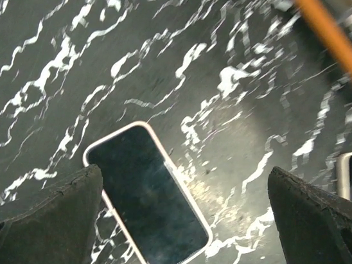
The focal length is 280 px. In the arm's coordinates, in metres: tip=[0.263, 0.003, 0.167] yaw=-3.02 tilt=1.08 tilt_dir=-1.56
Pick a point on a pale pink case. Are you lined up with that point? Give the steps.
Pale pink case: at (146, 198)
Going straight down, the gripper lands at: (156, 183)
Error right in the image ≈ -0.010 m
Error up in the image ≈ -0.015 m
Image right, in the arm's axes = (cos(yaw), sin(yaw)) = (cos(-3.02), sin(-3.02)) = (-0.993, -0.121)
Image up, in the arm's axes = (-sin(yaw), cos(yaw)) = (0.121, -0.993)
Move = error right * image right + error up * image up = -0.010 * (-0.993, -0.121) + (-0.015) * (0.121, -0.993) = (0.008, 0.016) m
New position = tip + move = (0.263, 0.003) + (0.008, 0.016) = (0.271, 0.019) m
Distance to move = sqrt(0.008^2 + 0.016^2) = 0.018 m
Lined up (within 0.02 m)? 0.018 < 0.02, so yes
